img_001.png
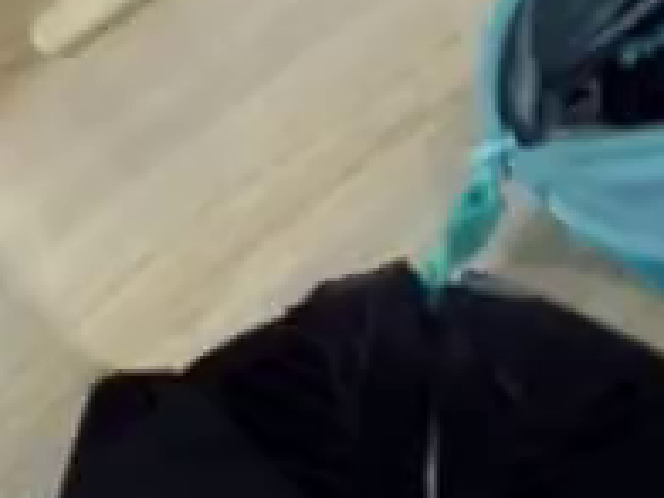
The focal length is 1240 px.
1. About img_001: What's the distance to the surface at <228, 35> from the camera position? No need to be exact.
32 cm
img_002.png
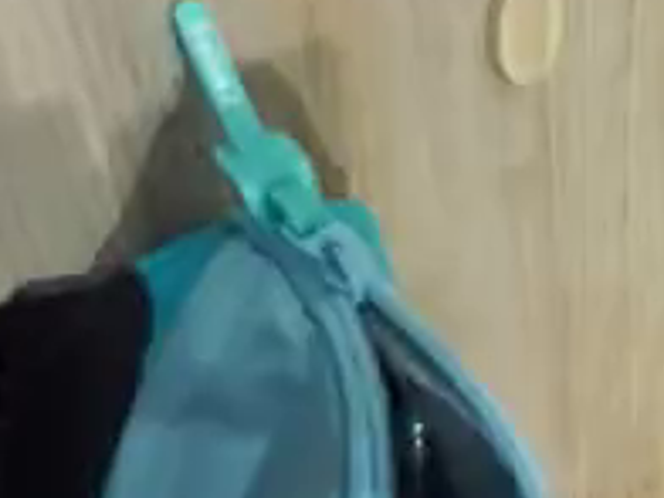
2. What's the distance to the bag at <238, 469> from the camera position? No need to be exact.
26 cm
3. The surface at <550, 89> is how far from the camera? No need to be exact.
37 cm
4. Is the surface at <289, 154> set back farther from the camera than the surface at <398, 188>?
no
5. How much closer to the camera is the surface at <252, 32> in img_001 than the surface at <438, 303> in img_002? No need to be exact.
5 cm
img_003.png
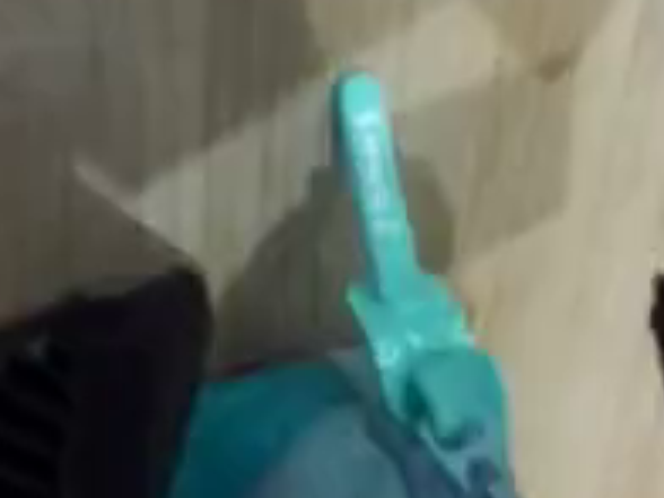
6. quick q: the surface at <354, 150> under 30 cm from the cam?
yes
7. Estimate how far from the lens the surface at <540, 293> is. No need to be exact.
26 cm
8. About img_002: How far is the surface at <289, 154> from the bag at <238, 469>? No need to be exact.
7 cm
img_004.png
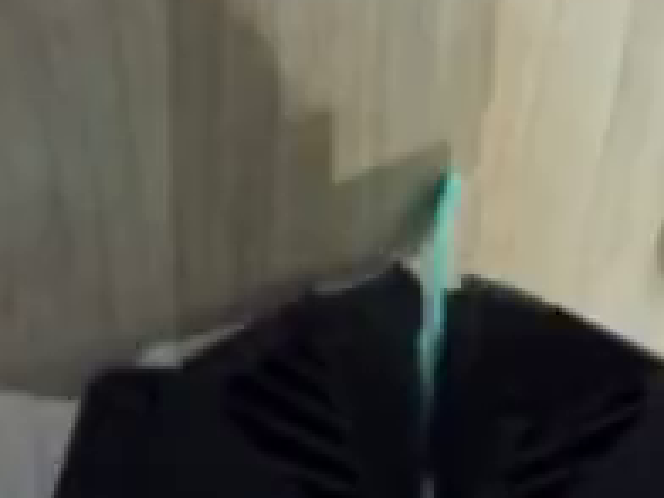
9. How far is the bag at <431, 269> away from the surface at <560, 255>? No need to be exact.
5 cm
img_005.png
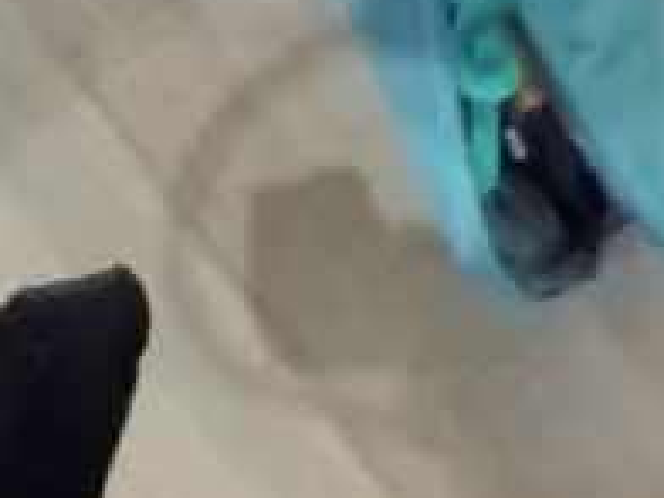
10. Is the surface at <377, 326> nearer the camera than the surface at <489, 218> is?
no
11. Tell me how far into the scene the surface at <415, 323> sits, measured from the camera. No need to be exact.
40 cm
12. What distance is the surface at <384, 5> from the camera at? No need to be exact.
32 cm
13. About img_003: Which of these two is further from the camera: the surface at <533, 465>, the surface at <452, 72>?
the surface at <533, 465>
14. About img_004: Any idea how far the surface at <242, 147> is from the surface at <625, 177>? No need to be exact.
9 cm
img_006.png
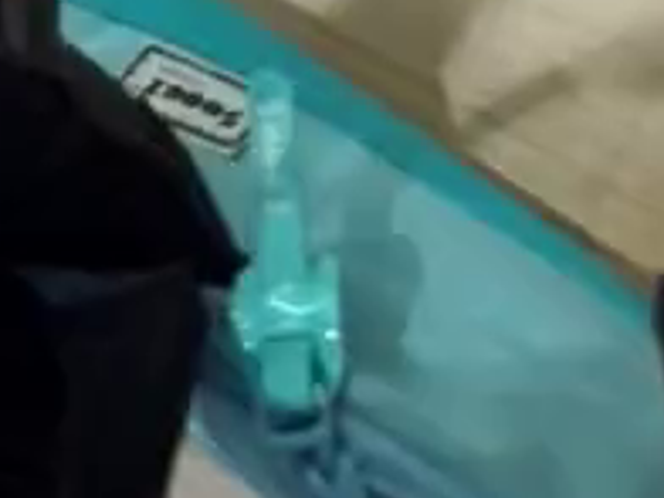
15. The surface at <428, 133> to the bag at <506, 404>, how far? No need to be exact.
9 cm
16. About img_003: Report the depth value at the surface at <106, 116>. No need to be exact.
18 cm
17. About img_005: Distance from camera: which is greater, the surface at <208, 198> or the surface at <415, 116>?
the surface at <208, 198>
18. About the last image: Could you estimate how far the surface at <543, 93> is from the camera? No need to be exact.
28 cm
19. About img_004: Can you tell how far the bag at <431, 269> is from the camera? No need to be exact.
20 cm
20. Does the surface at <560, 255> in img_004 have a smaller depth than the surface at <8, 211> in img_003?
no
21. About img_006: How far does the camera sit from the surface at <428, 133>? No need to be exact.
29 cm
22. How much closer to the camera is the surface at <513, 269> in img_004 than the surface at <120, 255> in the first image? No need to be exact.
9 cm
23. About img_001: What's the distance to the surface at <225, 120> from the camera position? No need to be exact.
32 cm
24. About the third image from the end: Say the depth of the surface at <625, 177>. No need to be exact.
24 cm
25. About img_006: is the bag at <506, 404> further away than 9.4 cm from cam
yes
